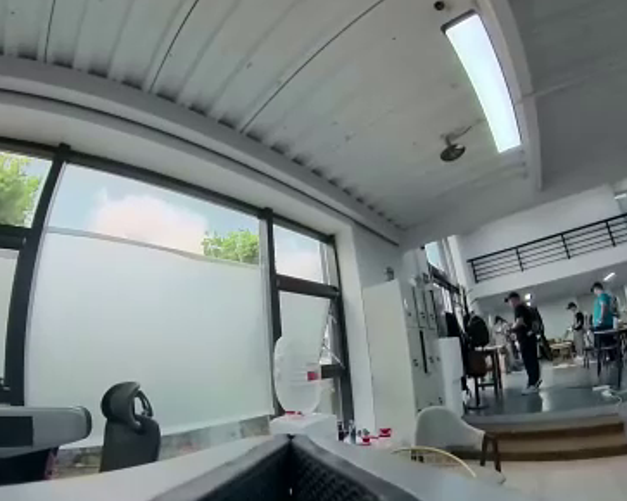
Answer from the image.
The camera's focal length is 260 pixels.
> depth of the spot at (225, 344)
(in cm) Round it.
174 centimetres or so.
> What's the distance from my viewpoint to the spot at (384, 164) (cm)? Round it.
I'd say 246 centimetres.
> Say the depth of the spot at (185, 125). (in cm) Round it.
161 centimetres.
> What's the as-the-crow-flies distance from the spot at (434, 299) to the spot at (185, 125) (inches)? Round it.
Around 116 inches.
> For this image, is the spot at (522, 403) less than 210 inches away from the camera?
yes
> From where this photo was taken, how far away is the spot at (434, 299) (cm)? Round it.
Approximately 290 centimetres.
